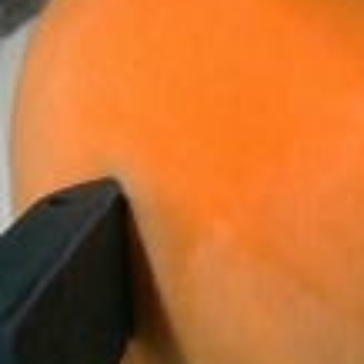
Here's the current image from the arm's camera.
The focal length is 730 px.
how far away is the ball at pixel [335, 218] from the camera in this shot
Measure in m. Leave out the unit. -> 0.081
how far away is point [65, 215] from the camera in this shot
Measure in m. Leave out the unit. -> 0.087
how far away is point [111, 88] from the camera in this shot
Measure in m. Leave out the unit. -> 0.097
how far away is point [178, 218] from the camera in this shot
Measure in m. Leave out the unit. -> 0.090
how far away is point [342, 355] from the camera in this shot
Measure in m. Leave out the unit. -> 0.081
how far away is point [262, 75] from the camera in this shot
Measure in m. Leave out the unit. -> 0.086
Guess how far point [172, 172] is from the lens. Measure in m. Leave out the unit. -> 0.090
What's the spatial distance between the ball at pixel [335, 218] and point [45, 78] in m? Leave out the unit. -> 0.051
